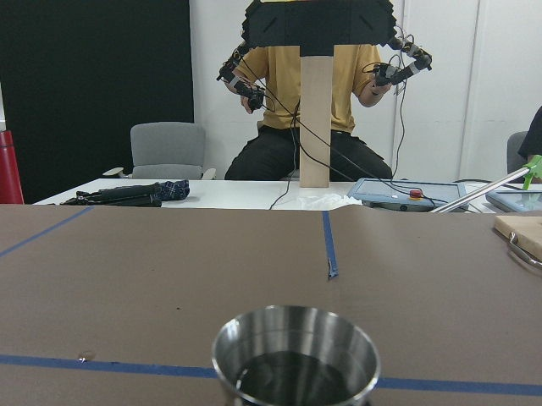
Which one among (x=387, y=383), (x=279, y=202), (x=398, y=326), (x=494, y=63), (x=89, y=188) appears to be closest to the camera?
(x=387, y=383)

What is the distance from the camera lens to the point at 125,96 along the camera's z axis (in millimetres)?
2365

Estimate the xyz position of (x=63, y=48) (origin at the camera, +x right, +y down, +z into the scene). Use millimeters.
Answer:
(-1223, -920, 2302)

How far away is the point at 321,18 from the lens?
111.7 centimetres

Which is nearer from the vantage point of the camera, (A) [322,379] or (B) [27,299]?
(A) [322,379]

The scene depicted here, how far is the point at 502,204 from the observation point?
96.8cm

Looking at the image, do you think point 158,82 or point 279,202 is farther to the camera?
point 158,82

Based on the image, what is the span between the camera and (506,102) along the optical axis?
235.9 centimetres

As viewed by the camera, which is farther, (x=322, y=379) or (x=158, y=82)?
(x=158, y=82)

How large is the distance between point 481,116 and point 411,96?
0.448 meters

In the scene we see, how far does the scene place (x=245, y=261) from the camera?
0.459m

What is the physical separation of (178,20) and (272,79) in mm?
957

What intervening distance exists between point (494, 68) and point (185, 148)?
1.879 metres

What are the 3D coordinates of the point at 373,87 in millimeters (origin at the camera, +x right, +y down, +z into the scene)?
(380, -437, 1461)

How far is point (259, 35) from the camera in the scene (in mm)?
1155

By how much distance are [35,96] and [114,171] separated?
2.537 ft

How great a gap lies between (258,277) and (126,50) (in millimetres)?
2276

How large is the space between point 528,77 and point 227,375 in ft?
8.895

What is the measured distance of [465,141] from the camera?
7.977ft

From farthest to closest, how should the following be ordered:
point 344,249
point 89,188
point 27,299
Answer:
1. point 89,188
2. point 344,249
3. point 27,299

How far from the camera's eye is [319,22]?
1.121 meters

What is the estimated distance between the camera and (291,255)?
18.65 inches

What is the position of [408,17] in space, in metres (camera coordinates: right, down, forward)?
(0.788, -1.083, 2.262)
